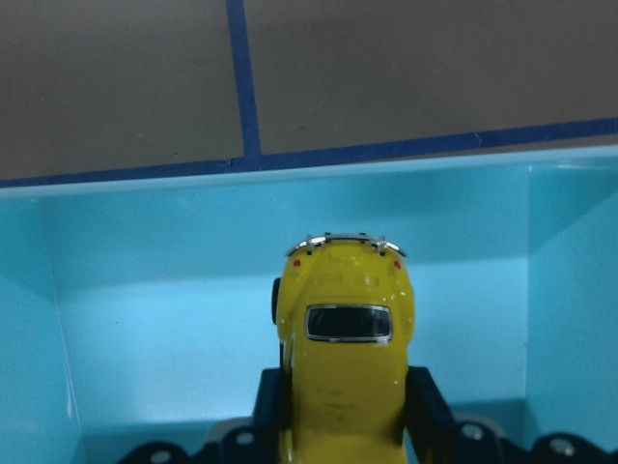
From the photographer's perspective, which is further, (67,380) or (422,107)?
(67,380)

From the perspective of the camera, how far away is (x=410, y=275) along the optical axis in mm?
282

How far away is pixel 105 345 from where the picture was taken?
29.0 centimetres

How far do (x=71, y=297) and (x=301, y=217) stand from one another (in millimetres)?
154

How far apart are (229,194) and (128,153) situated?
6.5 cm

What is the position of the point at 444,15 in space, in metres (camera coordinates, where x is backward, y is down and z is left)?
(-0.257, -0.124, -0.077)

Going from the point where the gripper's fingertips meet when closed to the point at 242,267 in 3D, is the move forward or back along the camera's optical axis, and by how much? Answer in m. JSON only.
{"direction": "forward", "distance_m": 0.119}

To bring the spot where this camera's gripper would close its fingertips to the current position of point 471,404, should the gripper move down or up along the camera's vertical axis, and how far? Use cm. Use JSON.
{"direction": "down", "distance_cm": 5.7}

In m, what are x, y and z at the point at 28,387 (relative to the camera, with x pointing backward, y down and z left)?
(-0.257, 0.089, 0.163)

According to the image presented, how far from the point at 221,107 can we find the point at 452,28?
0.141 meters

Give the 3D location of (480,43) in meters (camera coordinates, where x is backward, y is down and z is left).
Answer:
(-0.260, -0.109, -0.098)

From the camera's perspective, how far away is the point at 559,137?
26.9cm

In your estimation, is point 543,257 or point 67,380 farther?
point 67,380

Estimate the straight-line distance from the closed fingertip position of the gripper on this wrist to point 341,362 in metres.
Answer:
0.029

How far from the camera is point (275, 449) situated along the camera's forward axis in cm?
11.3

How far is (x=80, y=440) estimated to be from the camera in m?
0.302

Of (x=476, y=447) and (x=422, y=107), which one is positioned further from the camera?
(x=422, y=107)

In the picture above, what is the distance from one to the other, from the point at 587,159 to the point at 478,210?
87 mm

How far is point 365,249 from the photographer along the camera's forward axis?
150mm

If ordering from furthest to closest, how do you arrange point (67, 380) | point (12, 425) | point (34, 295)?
1. point (67, 380)
2. point (34, 295)
3. point (12, 425)

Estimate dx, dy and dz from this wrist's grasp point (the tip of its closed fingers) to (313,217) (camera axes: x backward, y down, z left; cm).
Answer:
(-11.3, -6.6, 1.0)

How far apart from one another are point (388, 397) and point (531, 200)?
0.187 meters

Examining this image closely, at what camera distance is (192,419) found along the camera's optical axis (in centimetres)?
29.9

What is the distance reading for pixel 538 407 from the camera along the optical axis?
0.284 metres

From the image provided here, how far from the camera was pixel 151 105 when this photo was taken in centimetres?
26.6

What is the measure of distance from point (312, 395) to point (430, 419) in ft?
0.117

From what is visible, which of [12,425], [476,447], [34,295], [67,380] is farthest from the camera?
[67,380]
